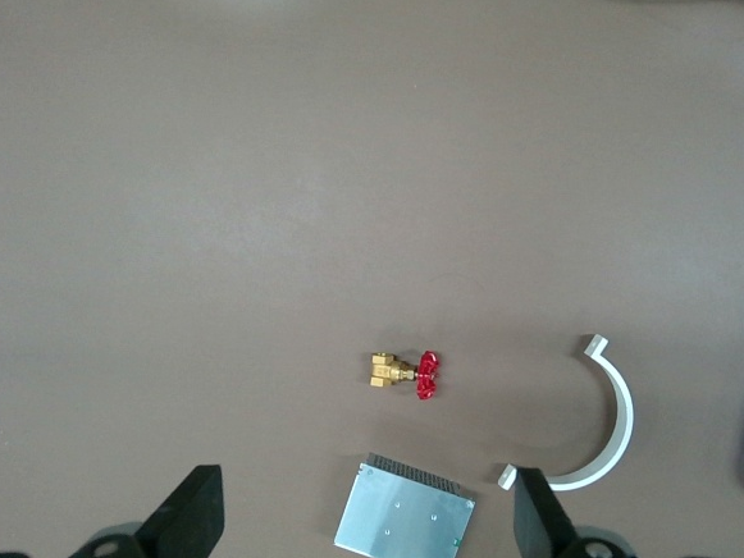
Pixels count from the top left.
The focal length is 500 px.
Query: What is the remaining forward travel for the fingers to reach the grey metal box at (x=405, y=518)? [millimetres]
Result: 353 millimetres
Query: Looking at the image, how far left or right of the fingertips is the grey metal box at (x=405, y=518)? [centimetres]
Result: 1.6 centimetres to the right
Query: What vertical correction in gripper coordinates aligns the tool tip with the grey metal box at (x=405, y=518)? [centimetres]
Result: 19.8 centimetres down
